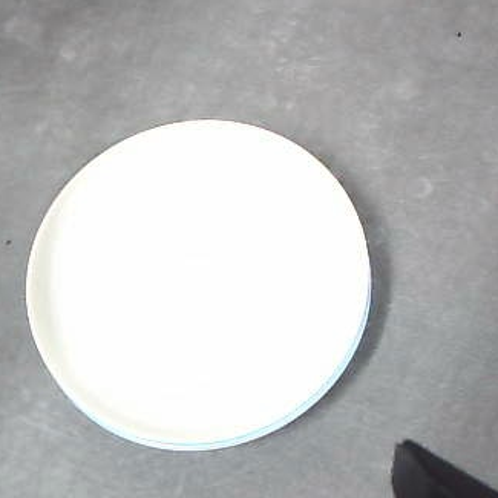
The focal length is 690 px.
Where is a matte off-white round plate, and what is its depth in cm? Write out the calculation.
Pixel: (196, 287)
Opposite edges: (45, 362), (353, 208)
Size in pixels = sqrt((353 - 45)**2 + (362 - 208)**2) = 344 px
Real size ~ 20.4 cm
Depth = focal length * real size / size in pixels = 690 * 20.4 / 344 = 40.9 cm
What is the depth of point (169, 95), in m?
0.508
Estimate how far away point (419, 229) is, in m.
0.424
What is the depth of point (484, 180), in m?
0.428
